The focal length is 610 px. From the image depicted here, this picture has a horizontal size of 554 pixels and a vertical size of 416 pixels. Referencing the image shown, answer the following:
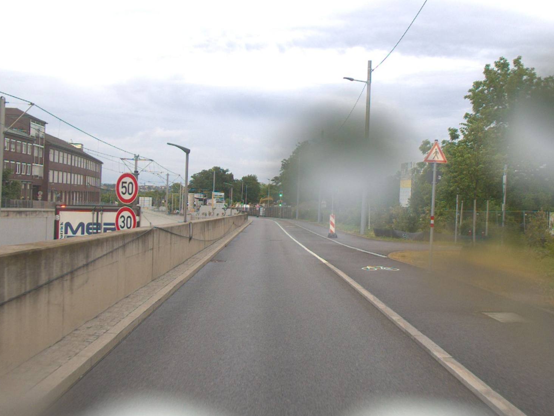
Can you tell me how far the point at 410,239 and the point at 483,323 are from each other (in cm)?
2445

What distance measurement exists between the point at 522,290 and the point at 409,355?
5804 millimetres

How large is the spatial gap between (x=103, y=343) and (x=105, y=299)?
1805 millimetres

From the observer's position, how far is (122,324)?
7.52 metres

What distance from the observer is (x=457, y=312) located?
348 inches

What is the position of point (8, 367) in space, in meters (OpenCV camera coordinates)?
(-2.21, 1.25, 5.01)

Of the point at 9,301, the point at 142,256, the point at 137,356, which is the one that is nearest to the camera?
the point at 9,301

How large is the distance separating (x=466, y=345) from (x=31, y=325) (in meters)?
4.53

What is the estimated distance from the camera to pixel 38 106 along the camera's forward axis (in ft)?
123

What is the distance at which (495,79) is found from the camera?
197 feet

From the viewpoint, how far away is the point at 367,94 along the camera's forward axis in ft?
132

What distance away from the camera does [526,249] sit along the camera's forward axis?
18.2 meters

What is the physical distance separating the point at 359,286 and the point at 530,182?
5072 centimetres

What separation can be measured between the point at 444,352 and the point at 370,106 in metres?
35.1

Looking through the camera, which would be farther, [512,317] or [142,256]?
[142,256]

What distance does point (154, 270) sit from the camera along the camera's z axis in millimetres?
11832

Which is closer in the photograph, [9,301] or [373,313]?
[9,301]

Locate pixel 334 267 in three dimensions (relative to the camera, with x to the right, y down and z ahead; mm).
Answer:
(1568, 1550, 16655)

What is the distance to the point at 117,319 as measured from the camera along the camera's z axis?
770cm

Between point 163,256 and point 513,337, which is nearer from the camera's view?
point 513,337

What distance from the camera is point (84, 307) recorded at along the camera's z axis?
7.17 m

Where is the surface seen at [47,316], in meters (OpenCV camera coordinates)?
(-2.23, 1.00, 5.93)

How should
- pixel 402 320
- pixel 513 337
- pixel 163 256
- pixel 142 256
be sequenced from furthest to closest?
pixel 163 256, pixel 142 256, pixel 402 320, pixel 513 337
